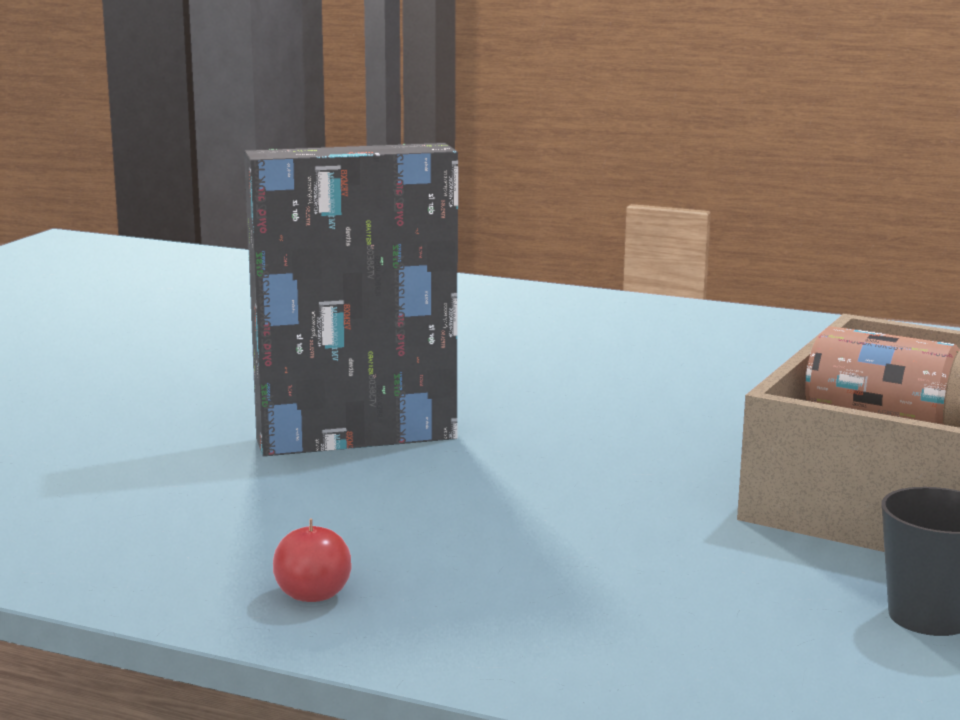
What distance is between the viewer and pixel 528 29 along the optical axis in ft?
14.10

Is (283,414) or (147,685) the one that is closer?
(283,414)

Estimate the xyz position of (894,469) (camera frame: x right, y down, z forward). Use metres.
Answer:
(0.352, 0.093, 1.261)

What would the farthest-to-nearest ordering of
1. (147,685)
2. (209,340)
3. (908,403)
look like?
(147,685) → (209,340) → (908,403)

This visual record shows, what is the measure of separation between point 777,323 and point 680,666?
926mm

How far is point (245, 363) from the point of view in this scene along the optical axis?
177.1 centimetres

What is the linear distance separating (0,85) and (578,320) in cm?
346.3

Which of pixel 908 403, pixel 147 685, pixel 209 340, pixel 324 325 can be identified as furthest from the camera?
pixel 147 685

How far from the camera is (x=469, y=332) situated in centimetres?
189.8

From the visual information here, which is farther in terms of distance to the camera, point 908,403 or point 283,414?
point 283,414

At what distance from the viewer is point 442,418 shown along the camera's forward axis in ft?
5.00

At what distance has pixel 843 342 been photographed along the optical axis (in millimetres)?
1371

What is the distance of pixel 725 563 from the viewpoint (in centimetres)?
126.2

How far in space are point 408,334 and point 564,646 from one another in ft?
1.50

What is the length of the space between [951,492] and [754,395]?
0.656 ft

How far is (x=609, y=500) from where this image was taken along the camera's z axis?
54.64 inches

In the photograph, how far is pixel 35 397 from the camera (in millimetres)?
1650

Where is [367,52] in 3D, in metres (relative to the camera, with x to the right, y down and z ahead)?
(-0.196, -0.537, 2.595)

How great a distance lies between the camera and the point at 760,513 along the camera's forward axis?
52.53 inches

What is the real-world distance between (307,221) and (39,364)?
0.51 m

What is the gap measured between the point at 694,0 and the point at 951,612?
127.62 inches

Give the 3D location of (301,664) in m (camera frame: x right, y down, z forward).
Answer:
(-0.132, 0.224, 1.095)

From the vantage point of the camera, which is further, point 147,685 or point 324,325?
point 147,685
